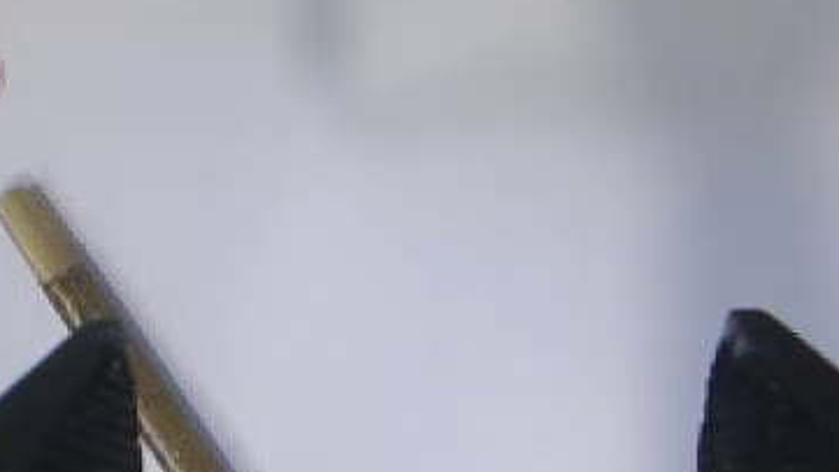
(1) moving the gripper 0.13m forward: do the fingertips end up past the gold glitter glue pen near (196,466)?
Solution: no
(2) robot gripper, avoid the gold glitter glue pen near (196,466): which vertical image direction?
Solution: up
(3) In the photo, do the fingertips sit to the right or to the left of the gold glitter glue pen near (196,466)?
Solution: right
